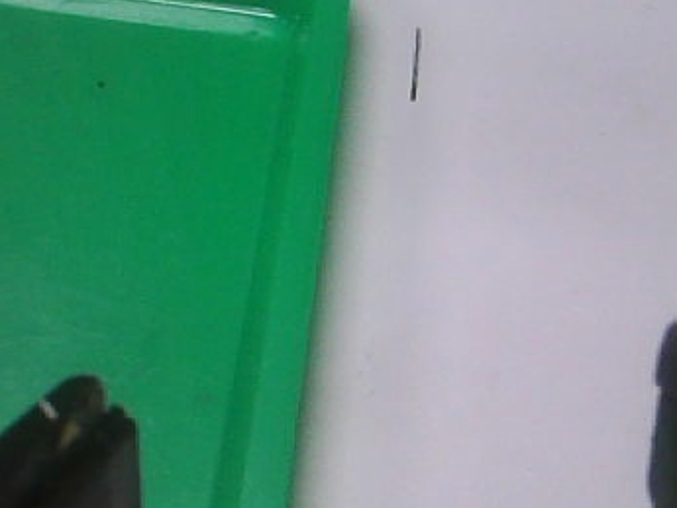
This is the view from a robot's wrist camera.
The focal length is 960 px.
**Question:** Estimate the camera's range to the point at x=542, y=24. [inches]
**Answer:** Approx. 16.2 in

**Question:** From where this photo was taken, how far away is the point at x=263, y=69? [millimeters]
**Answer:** Approx. 390 mm

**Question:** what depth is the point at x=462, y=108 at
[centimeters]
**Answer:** Approx. 38.9 cm

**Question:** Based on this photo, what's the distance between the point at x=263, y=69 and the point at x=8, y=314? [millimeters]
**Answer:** Approx. 136 mm

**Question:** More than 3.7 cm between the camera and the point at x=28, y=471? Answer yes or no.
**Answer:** Yes

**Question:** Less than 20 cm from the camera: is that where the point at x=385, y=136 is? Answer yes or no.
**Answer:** No

